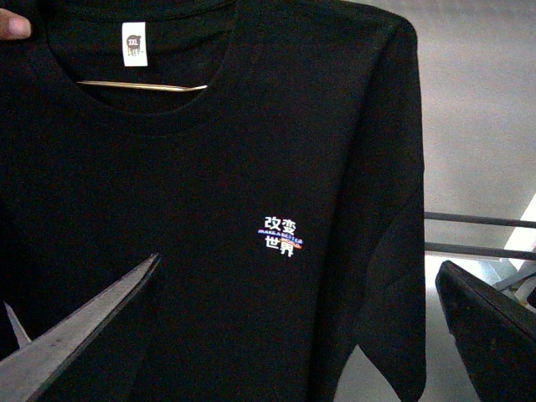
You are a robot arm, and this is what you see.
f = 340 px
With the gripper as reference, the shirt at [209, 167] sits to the left.
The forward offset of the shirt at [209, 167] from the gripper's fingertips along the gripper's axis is 17.5 cm.
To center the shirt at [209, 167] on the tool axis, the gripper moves 5.8 cm left and 4.4 cm down.
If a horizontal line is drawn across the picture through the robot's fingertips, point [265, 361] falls below it.
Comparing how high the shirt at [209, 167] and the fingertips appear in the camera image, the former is higher.
